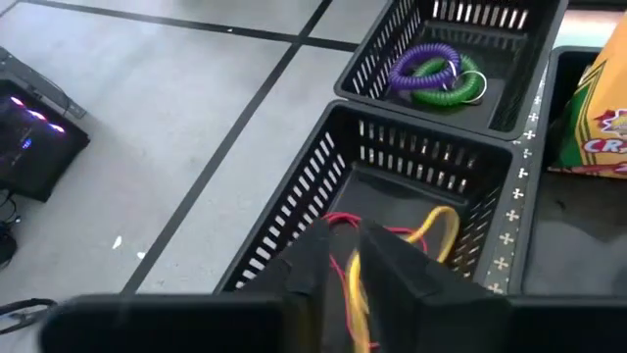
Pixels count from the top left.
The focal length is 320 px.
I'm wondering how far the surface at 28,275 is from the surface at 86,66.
It's about 1652 millimeters.
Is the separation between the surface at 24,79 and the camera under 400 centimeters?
yep
